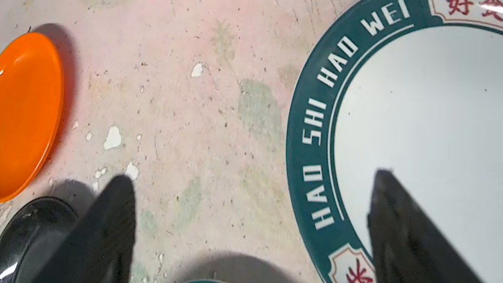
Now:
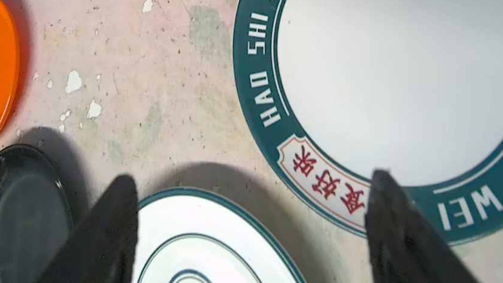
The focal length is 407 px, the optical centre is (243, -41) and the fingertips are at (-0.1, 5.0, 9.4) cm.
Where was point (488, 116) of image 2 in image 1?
out of view
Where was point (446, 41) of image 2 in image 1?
out of view
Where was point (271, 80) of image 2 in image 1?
[325, 177]
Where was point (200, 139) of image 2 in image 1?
[241, 227]
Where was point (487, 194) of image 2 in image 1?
out of view
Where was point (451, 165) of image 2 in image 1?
out of view
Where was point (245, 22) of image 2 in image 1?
[301, 107]
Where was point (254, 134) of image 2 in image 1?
[304, 235]
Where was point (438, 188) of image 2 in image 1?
out of view
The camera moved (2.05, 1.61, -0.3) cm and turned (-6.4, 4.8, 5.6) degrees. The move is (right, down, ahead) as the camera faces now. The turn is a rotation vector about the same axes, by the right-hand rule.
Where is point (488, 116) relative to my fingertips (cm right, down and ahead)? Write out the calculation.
Same point in image 1: out of view, so can't triangulate
Depth ≈ 20.2 cm
Right of the camera ≈ 12.1 cm
Down from the camera ≈ 7.2 cm
Offset = (right, down, depth) − fingertips = (12.1, 7.2, 20.2) − (-0.1, 5.0, 9.4) = (12.2, 2.2, 10.8) cm
Between the fingers? no
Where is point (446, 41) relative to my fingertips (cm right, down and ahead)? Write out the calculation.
Same point in image 1: out of view, so can't triangulate
Depth ≈ 21.9 cm
Right of the camera ≈ 10.9 cm
Down from the camera ≈ 4.1 cm
Offset = (right, down, depth) − fingertips = (10.9, 4.1, 21.9) − (-0.1, 5.0, 9.4) = (11.0, -0.9, 12.5) cm
Between the fingers? no
